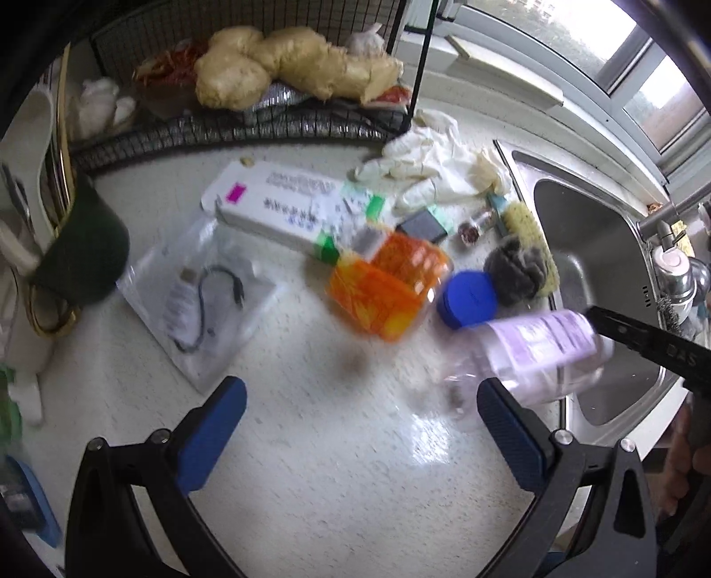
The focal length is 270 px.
depth at pixel (499, 230): 232 millimetres
pixel (379, 401) distance from lens: 171 millimetres
pixel (220, 261) depth (from camera): 178 millimetres
farther object (pixel (523, 297) | pixel (201, 98)): pixel (523, 297)
pixel (442, 340) range from camera: 191 millimetres
